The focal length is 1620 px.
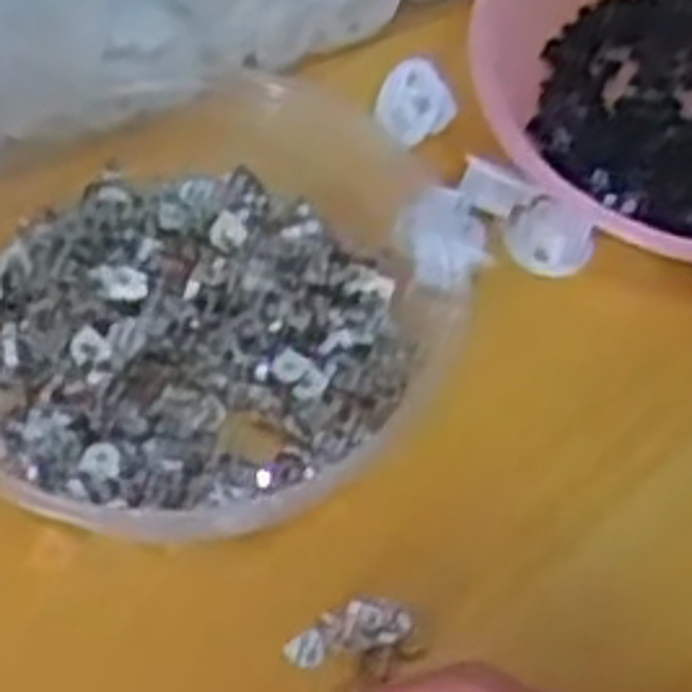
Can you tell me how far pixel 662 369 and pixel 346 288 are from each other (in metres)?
0.12

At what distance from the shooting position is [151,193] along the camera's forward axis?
0.60m

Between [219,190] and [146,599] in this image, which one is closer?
[146,599]

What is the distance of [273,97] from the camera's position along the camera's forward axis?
0.60 meters

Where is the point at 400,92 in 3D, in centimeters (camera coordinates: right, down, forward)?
(2.1, -9.7, 63.4)

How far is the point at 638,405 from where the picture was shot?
57.7 cm

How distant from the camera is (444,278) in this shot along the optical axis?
580mm

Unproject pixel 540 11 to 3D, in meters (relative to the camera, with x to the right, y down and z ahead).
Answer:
(0.079, -0.135, 0.672)

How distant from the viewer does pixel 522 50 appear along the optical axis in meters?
0.67

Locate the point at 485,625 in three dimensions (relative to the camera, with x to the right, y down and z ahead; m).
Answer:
(0.044, 0.088, 0.507)

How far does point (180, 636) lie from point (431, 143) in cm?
21.6

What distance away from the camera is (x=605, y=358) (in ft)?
1.97

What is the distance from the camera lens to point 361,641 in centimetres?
50.1

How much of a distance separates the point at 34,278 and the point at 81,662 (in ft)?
0.49

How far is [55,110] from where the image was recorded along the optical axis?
0.60 metres

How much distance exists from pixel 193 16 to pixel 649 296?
205 millimetres

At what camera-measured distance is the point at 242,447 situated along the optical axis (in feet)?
1.77

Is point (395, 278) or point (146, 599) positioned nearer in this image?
point (146, 599)

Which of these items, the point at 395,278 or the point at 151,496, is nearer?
the point at 151,496

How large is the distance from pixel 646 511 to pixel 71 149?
24.5 centimetres

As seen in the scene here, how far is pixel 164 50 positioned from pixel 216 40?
2.9 cm
